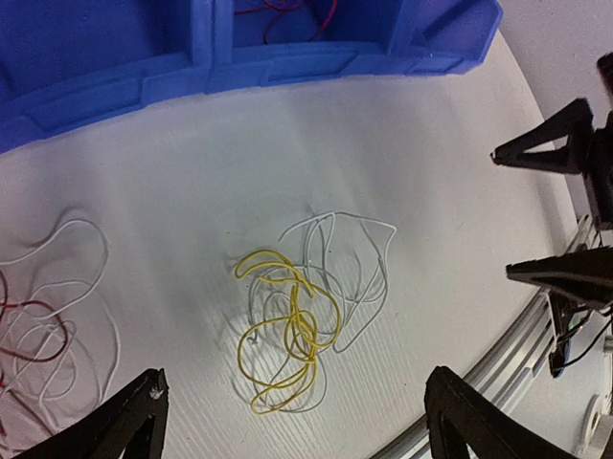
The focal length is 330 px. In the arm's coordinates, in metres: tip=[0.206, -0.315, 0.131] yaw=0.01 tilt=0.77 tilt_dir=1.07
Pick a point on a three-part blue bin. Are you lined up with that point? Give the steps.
Three-part blue bin: pixel (83, 62)
Spot straight below the gripper: (217, 338)
Gap right in the picture ≈ -0.121 m
Gap up in the picture ≈ 0.189 m
Picture right, in the arm's axes = (cos(yaw), sin(yaw)) = (cos(0.01), sin(0.01)) = (1.000, 0.010)
Picture up, in the arm's axes = (-sin(yaw), cos(yaw)) = (-0.010, 1.000)
Move = gap right · picture right + gap up · picture up = -0.121 · (1.000, 0.010) + 0.189 · (-0.010, 1.000) = (-0.123, 0.188) m
Target = tip + move = (0.206, -0.315) + (-0.123, 0.188) = (0.083, -0.127) m
Distance to move = √((-0.123)² + 0.188²) = 0.225 m
Lined up (within 0.02 m)? 0.225 ≥ 0.02, so no
